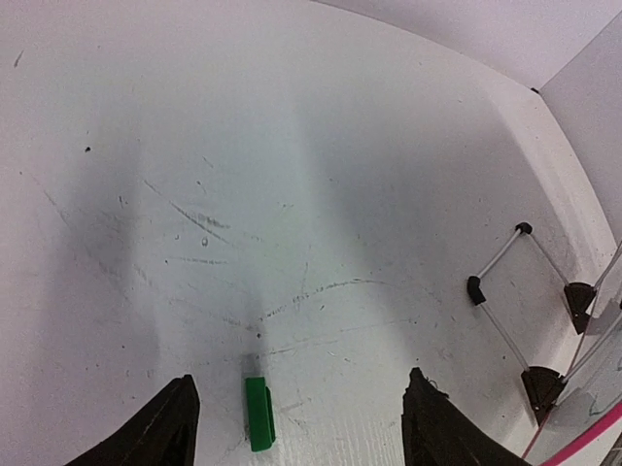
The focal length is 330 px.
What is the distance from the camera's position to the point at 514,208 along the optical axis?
13.48 inches

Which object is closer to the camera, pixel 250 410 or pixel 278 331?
pixel 250 410

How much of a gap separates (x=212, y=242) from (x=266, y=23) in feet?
0.920

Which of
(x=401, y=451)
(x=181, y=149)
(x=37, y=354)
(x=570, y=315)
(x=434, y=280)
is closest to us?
(x=37, y=354)

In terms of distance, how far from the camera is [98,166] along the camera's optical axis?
7.65 inches

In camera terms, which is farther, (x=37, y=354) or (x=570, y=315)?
(x=570, y=315)

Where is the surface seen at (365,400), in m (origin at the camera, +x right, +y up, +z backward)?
(0.040, -0.110, -0.188)

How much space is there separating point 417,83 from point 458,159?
12.1 centimetres

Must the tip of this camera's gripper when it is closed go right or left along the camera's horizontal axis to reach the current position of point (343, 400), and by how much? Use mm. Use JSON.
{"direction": "right", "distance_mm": 25}

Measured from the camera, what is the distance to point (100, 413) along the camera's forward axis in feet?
0.441

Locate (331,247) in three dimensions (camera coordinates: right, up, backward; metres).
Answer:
(0.020, -0.014, -0.229)

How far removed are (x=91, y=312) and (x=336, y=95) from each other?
0.279 metres

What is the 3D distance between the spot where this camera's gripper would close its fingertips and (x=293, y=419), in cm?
9.6

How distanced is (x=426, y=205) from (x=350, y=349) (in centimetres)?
15.2

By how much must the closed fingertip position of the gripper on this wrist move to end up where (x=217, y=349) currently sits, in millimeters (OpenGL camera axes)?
(-48, -17, -80)

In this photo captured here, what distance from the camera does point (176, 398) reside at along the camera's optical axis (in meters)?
0.081

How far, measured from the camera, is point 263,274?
20.3 cm

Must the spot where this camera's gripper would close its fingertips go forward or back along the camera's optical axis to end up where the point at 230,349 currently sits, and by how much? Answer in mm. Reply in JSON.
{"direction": "forward", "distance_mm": 82}

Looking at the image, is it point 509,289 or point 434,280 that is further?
point 509,289

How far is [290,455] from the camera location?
15.8cm

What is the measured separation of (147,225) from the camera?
190 millimetres

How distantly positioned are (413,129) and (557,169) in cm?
36.0

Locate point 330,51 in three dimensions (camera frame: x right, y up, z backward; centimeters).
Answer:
(3.3, 20.3, -34.6)

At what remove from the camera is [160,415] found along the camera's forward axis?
70 mm

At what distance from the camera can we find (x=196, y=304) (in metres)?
0.181

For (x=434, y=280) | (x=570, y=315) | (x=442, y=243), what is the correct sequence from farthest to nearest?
(x=570, y=315) → (x=442, y=243) → (x=434, y=280)

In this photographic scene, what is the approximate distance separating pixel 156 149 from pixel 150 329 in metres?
0.124
